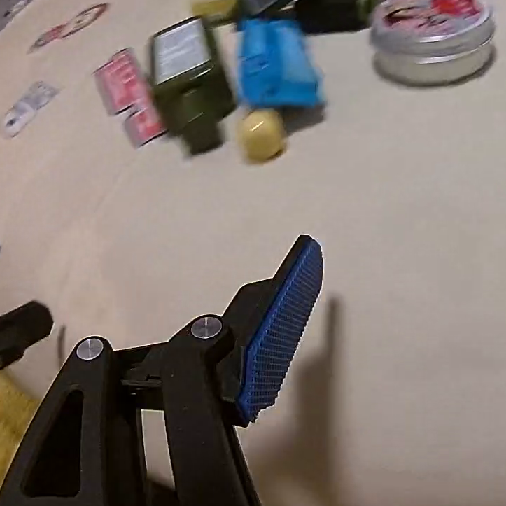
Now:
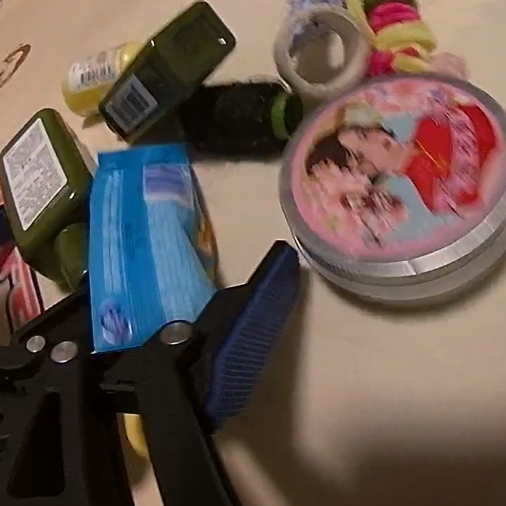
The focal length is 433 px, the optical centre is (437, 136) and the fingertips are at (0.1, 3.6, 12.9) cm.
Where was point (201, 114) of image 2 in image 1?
[312, 4]
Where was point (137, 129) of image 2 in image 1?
[271, 7]
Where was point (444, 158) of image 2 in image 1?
[455, 10]
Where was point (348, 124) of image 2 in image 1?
[405, 7]
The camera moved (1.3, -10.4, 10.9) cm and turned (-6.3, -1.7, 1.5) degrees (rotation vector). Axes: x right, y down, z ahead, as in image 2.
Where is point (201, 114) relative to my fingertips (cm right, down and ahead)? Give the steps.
In image 1: (312, 4)
Lens distortion: too large to triangulate
Depth ≈ 14.4 cm
Right of the camera ≈ -8.8 cm
Down from the camera ≈ -0.8 cm
Offset = (right, down, depth) - fingertips = (-8.8, -0.8, 14.4) - (0.1, 3.6, 12.9) = (-8.9, -4.4, 1.5) cm
Is that point where the fingertips would close? no
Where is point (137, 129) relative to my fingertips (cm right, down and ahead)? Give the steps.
In image 1: (271, 7)
Lens distortion: too large to triangulate
Depth ≈ 14.1 cm
Right of the camera ≈ -11.9 cm
Down from the camera ≈ -0.3 cm
Offset = (right, down, depth) - fingertips = (-11.9, -0.3, 14.1) - (0.1, 3.6, 12.9) = (-12.0, -3.9, 1.2) cm
Is that point where the fingertips would close? no
